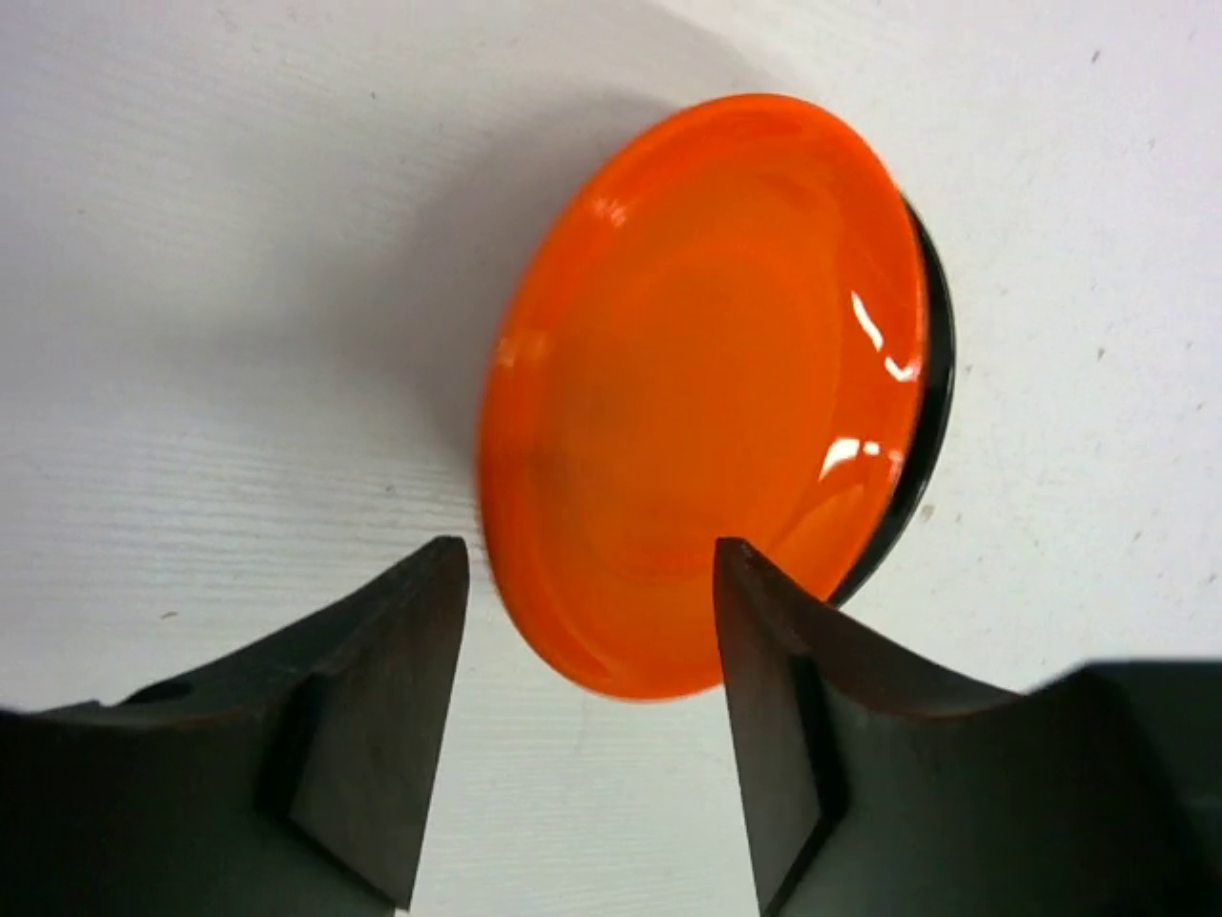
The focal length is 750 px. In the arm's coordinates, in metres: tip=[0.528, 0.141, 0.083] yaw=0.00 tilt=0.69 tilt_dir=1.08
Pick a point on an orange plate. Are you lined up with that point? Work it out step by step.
Orange plate: at (707, 371)
Going straight down, the gripper lands at: (530, 486)
Gap right in the image: about 0.055 m
Gap up in the image: about 0.024 m
Image right, in the arm's axes = (cos(yaw), sin(yaw)) = (cos(0.00), sin(0.00)) = (1.000, 0.000)
Image up, in the arm's axes = (-sin(yaw), cos(yaw)) = (0.000, 1.000)
Move = gap right * image right + gap up * image up = 0.055 * (1.000, 0.000) + 0.024 * (0.000, 1.000) = (0.055, 0.024) m
Target = tip + move = (0.528, 0.141) + (0.055, 0.024) = (0.583, 0.165) m
Distance to move = sqrt(0.055^2 + 0.024^2) = 0.060 m
Lined up (within 0.02 m)? 0.060 >= 0.02, so no
